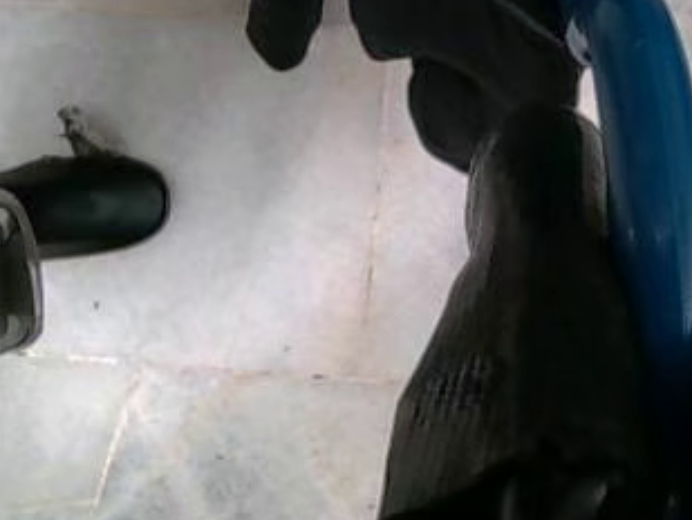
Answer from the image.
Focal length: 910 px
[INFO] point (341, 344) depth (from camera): 28.3in
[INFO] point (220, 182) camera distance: 26.9in
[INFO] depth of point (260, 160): 27.0in
